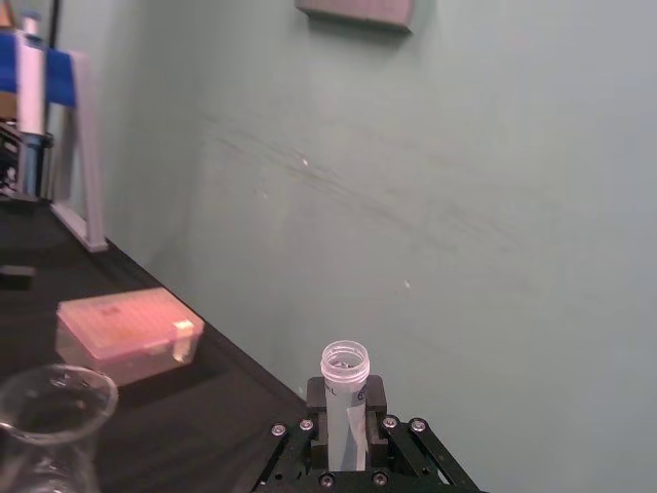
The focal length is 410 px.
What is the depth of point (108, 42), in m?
1.21
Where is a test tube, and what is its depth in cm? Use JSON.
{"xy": [345, 359], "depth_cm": 15.2}
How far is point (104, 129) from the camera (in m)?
1.27
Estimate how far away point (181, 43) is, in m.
1.04
